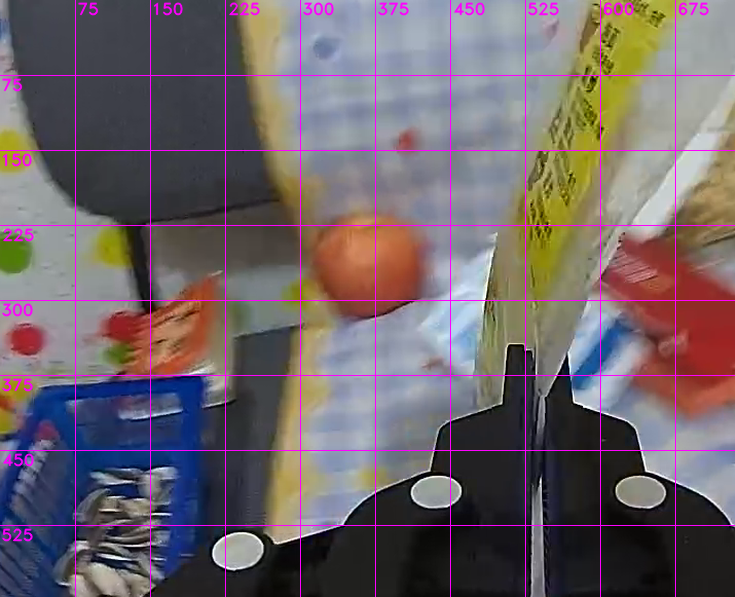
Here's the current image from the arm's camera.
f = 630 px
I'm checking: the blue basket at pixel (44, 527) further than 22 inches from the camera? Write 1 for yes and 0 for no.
0
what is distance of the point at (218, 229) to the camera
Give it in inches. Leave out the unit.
23.3
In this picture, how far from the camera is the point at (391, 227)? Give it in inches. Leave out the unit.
17.2
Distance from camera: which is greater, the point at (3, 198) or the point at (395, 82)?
point at (3, 198)
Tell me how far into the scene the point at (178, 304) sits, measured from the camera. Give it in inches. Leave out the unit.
18.0
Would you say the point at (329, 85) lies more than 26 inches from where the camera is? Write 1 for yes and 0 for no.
0
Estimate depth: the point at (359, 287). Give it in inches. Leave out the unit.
16.7
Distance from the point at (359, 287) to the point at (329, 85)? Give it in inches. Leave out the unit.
5.3
